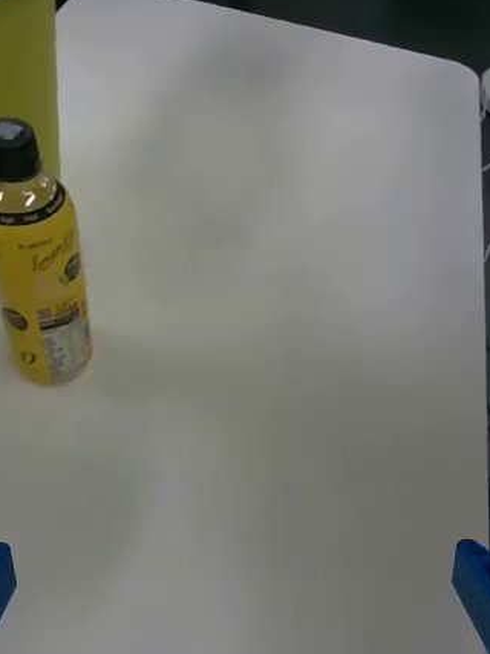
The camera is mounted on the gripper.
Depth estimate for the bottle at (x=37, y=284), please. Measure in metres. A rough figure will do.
0.39 m

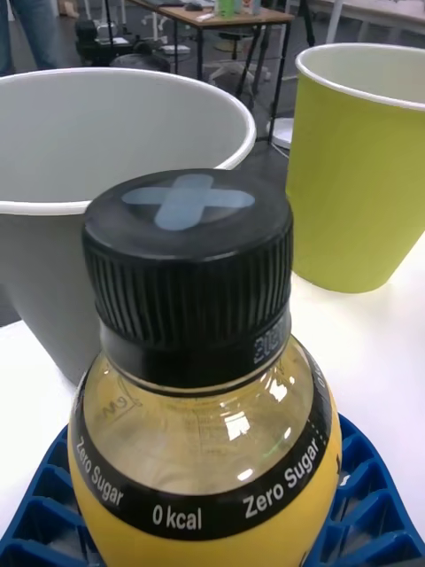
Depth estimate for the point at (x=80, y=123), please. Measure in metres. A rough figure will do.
0.30 m

